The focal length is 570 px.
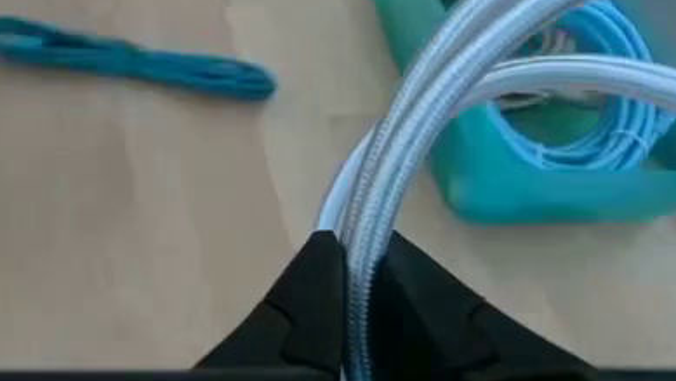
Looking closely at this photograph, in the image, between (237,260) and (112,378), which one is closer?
(112,378)

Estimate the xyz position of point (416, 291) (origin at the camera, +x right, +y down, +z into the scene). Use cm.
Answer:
(1.0, 1.4, 7.8)

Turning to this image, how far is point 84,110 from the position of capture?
296 millimetres

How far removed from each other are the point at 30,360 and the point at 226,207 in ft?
0.382

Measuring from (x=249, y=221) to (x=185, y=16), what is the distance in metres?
0.158

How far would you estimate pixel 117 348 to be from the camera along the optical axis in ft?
0.787

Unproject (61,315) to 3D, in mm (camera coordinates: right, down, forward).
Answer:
(-121, 55, 238)

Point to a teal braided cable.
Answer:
[127,61]

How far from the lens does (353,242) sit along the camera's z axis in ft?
0.307

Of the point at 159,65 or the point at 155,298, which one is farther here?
the point at 159,65

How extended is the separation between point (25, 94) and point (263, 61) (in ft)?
0.482

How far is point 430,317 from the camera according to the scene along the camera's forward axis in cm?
7.1

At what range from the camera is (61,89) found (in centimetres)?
29.8

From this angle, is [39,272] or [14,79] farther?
[14,79]

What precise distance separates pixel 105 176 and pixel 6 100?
0.070 meters

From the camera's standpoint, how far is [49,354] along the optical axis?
0.751 ft

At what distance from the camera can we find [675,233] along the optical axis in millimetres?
417

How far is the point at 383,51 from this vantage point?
414 millimetres
